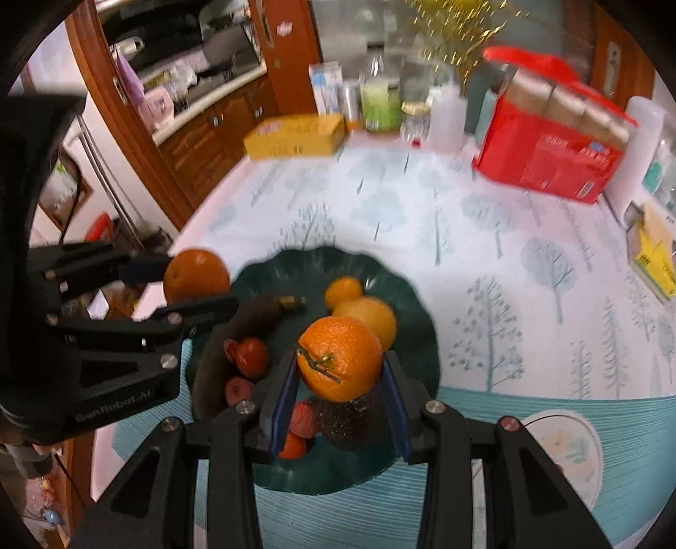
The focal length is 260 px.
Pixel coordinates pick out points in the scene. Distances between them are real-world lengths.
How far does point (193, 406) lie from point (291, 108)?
63.7 cm

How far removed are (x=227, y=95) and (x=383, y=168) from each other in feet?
4.49

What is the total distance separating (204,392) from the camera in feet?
0.64

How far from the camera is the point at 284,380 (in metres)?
0.10

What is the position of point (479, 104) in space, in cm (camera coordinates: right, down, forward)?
(27.7, -37.0, 35.5)

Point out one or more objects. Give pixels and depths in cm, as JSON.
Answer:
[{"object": "long brown blackened banana", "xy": [249, 312], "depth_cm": 23.7}]

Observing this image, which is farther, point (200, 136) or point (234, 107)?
point (234, 107)

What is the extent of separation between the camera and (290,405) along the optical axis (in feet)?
0.31

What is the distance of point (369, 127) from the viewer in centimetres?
41.6

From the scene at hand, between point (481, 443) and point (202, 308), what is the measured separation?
136mm

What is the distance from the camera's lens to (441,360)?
22.0 centimetres

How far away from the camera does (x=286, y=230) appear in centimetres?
33.0

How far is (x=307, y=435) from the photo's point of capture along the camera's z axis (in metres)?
0.18

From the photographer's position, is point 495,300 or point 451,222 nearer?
point 495,300

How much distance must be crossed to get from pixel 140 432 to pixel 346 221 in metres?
0.38

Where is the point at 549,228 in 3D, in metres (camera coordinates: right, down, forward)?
(0.309, -0.092, 0.279)

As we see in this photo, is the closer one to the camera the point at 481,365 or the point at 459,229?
the point at 481,365

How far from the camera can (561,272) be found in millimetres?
243
